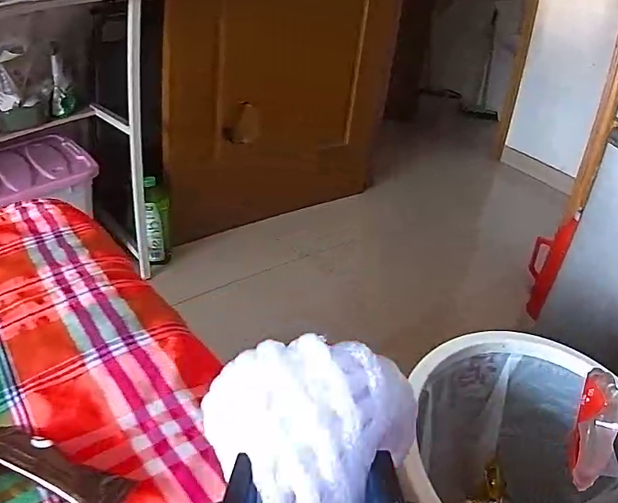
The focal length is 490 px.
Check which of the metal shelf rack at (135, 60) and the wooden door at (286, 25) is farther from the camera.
The wooden door

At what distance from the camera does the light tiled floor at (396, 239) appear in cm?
Approximately 153.0 cm

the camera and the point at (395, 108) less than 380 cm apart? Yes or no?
Yes

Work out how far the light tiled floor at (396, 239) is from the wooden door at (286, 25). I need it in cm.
Approximately 73.4 cm

